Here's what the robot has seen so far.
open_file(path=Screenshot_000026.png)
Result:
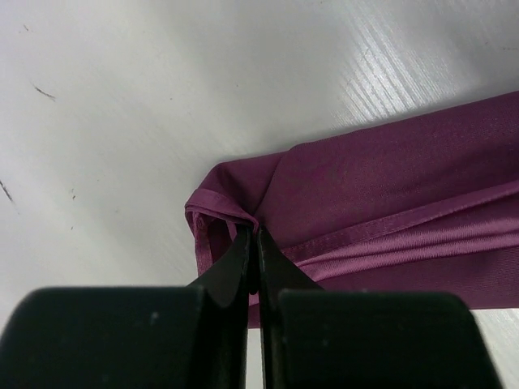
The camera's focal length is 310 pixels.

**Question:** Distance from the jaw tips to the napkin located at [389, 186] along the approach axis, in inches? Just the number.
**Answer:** 0.5

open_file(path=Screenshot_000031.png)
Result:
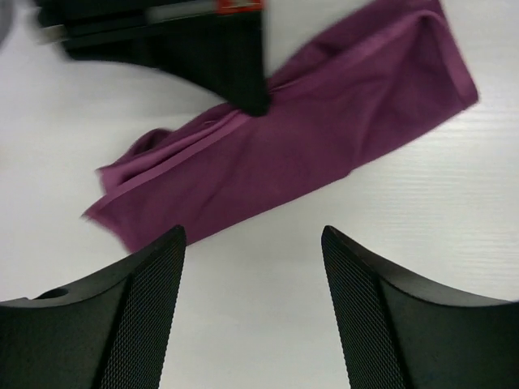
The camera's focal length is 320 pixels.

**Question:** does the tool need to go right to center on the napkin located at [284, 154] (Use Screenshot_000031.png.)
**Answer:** yes

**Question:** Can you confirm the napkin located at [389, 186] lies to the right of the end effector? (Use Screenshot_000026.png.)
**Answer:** yes

